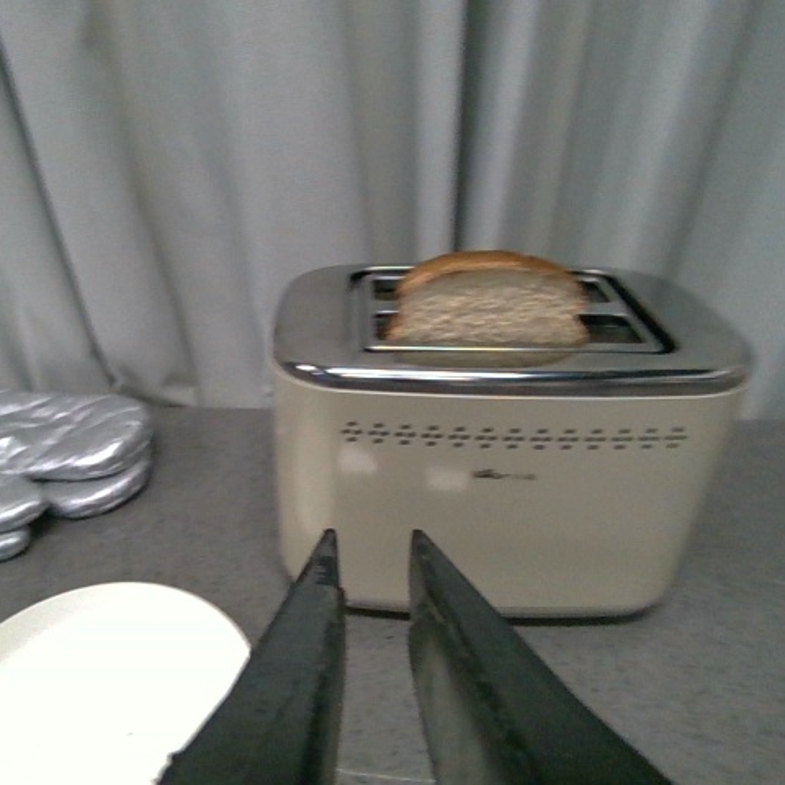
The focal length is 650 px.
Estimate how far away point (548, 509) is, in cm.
34.6
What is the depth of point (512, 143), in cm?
49.3
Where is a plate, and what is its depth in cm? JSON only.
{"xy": [95, 682], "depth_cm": 37.2}
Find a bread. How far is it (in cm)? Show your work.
Pixel: (473, 298)
Edge pixels: (398, 299), (584, 299)
Span in pixels = 584 - 398 = 186 px
Real span ≈ 9.3 cm
Depth = focal length * real span / span in pixels = 650 * 9.3 / 186 = 32.5 cm
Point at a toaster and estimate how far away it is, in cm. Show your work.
Pixel: (556, 470)
Edge pixels: (275, 438), (722, 445)
Span in pixels = sqrt((722 - 275)^2 + (445 - 438)^2) = 447 px
Real span ≈ 23.0 cm
Depth = focal length * real span / span in pixels = 650 * 23.0 / 447 = 33.4 cm
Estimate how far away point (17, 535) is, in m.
0.458
